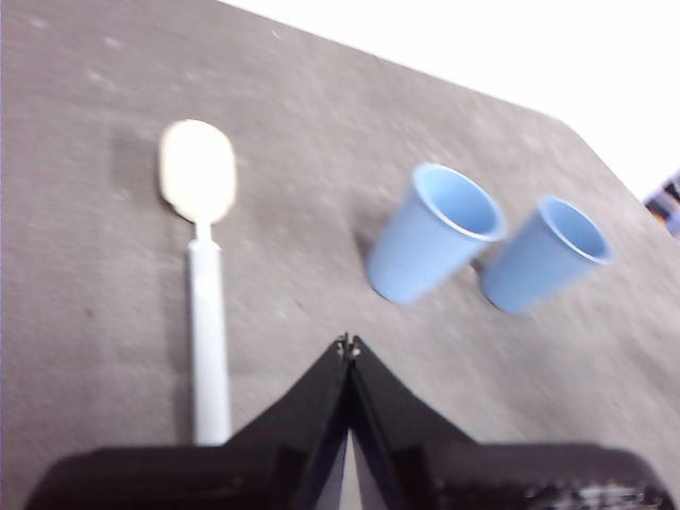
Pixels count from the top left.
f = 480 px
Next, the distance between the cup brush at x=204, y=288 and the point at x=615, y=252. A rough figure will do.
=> about 26in
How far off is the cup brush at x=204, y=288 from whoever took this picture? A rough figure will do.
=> about 13in
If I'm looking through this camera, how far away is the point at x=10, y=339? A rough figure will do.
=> about 10in
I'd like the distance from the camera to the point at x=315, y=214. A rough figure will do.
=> about 18in
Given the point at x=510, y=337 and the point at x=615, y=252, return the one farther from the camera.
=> the point at x=615, y=252
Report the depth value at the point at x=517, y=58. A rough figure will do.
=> about 37in
